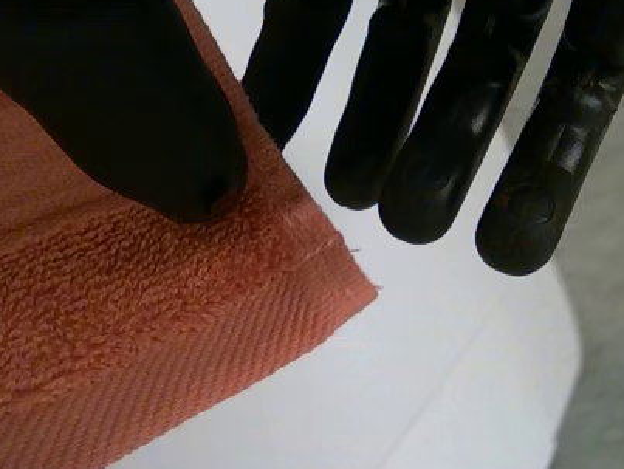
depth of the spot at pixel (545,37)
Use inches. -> around 21.6 in
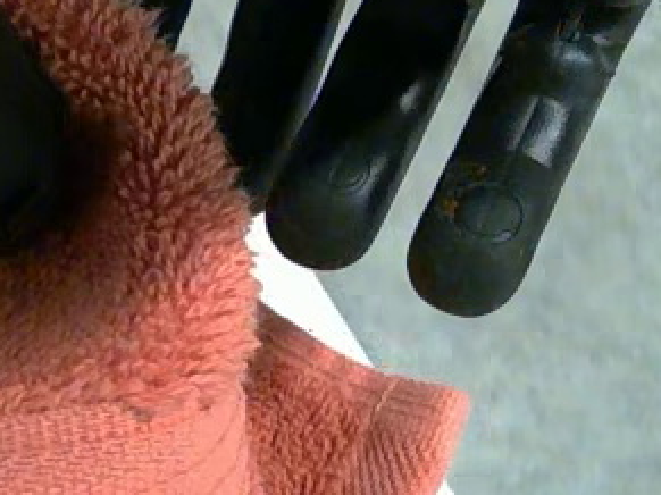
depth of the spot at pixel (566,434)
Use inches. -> around 24.1 in
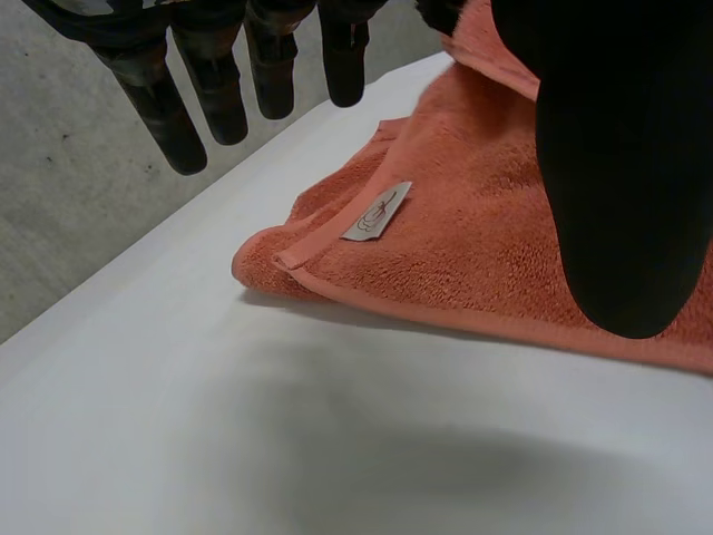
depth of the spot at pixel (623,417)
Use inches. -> around 5.6 in
